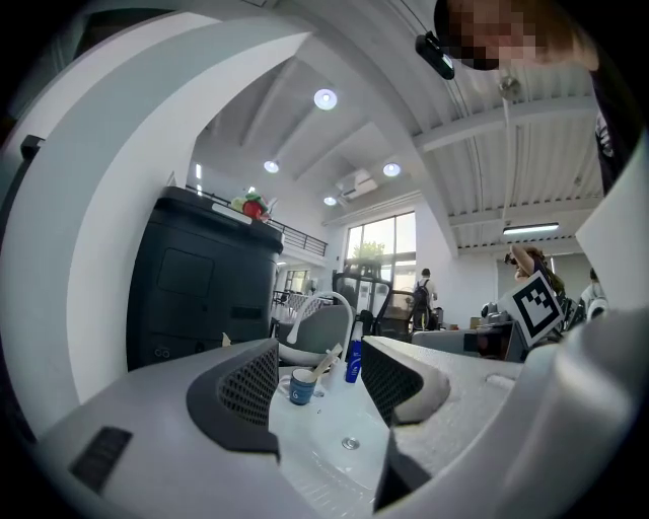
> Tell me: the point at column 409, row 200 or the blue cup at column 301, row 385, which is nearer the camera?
Going with the blue cup at column 301, row 385.
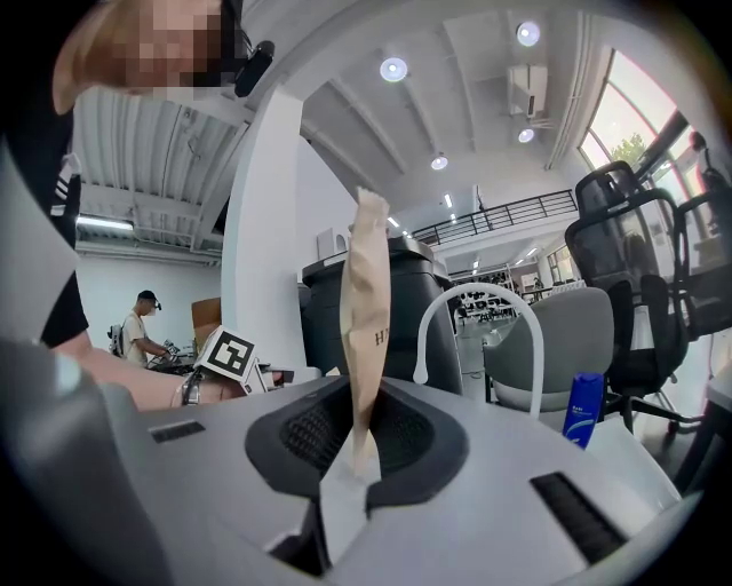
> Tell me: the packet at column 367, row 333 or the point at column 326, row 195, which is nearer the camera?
Going with the packet at column 367, row 333.
